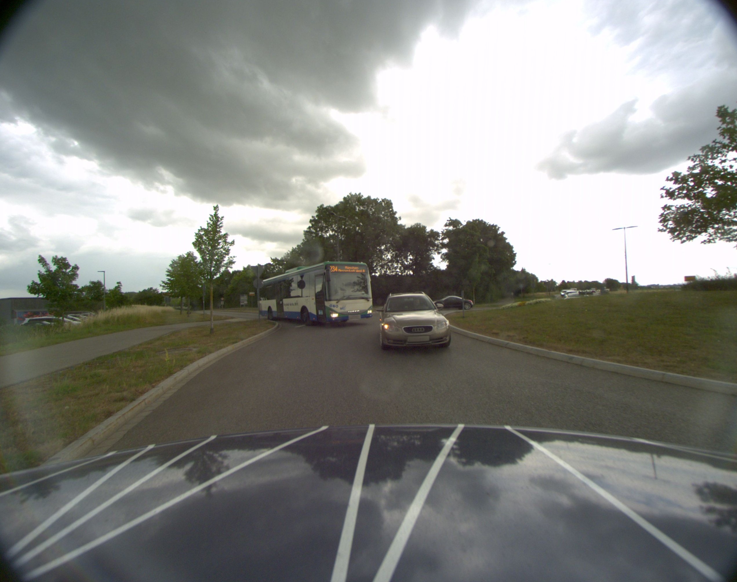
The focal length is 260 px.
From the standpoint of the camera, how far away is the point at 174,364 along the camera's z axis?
6534mm

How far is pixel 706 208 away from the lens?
384 inches

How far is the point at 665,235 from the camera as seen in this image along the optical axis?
11251mm

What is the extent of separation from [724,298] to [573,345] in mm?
6614

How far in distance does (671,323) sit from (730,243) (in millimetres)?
8422

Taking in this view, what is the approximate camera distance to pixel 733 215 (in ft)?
30.4

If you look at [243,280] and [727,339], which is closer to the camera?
[727,339]

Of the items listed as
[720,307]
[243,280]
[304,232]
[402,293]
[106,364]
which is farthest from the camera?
[243,280]

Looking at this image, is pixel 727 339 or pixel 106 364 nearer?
pixel 727 339

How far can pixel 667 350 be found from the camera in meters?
5.19

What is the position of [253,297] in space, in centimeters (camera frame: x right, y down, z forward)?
(-2582, 144, 5995)

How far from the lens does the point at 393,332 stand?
665 centimetres

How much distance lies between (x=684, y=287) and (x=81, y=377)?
20.3 metres

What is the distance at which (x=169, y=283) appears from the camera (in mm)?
24196

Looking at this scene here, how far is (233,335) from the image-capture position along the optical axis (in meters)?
11.5

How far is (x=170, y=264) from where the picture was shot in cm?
2959

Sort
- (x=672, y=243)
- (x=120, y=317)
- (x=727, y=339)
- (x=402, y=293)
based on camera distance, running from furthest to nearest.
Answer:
(x=402, y=293) → (x=120, y=317) → (x=672, y=243) → (x=727, y=339)

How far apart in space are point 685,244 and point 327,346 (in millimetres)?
15031

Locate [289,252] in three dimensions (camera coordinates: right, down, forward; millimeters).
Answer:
(-16365, -7959, 55095)

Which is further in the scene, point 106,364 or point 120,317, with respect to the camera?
point 120,317

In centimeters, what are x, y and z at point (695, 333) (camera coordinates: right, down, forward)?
(732, 96, 578)

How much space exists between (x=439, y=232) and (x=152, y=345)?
132 ft

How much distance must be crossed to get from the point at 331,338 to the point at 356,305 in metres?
2.87
